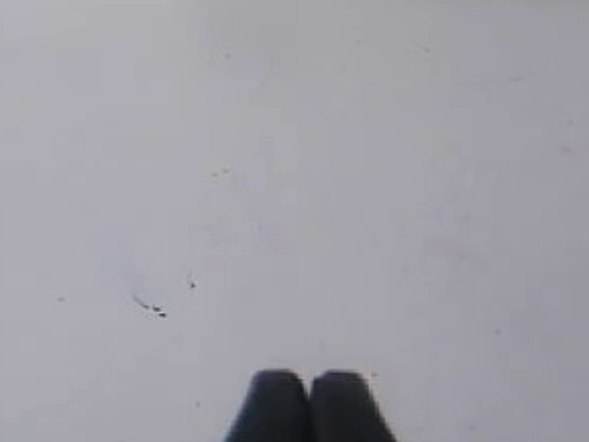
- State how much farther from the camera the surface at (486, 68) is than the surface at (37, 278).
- around 10.6 cm
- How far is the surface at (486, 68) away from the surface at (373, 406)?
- around 20.0 cm
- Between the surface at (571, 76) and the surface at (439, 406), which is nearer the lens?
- the surface at (439, 406)
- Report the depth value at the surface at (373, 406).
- around 30.0 cm
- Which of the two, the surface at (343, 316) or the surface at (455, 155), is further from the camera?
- the surface at (455, 155)
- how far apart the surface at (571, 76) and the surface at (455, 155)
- around 8.3 cm
